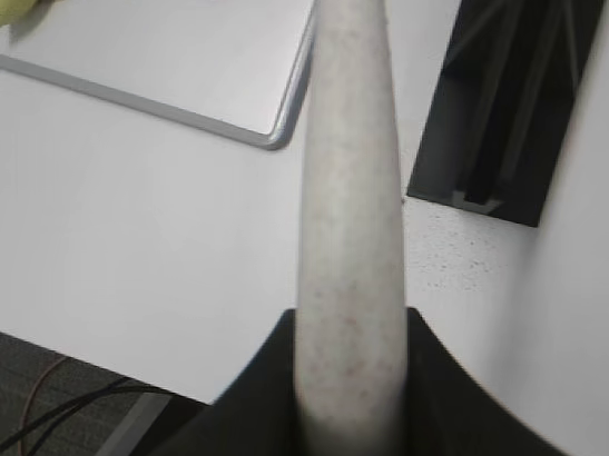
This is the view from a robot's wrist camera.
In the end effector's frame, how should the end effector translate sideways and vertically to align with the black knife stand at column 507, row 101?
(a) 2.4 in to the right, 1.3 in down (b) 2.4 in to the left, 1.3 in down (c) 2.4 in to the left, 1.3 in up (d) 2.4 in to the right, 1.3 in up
(d)
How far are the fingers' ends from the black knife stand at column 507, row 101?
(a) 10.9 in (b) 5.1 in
(b)
